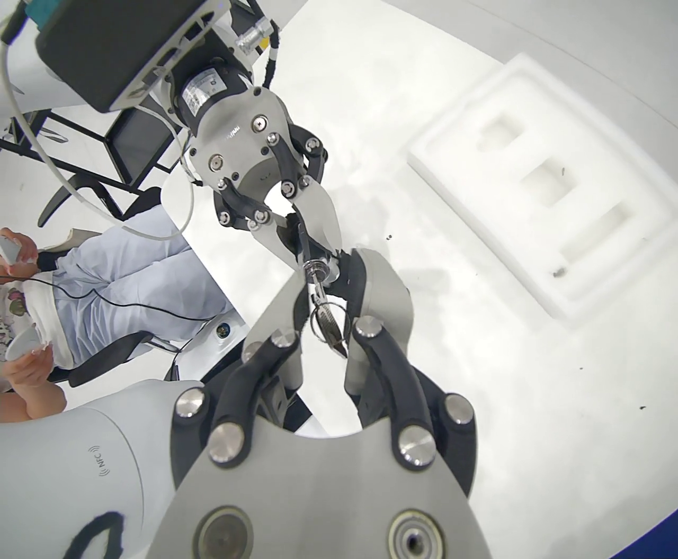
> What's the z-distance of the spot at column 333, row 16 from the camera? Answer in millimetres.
462 millimetres.
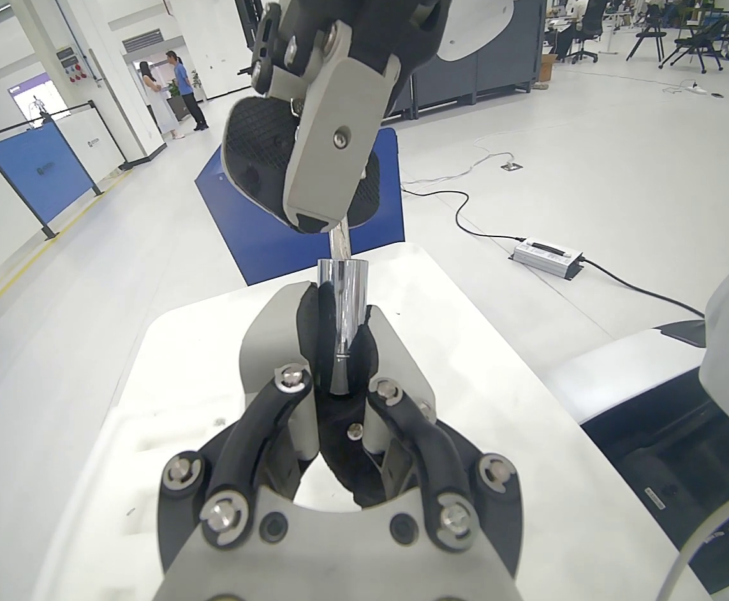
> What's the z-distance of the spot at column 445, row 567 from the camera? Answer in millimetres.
54 millimetres.
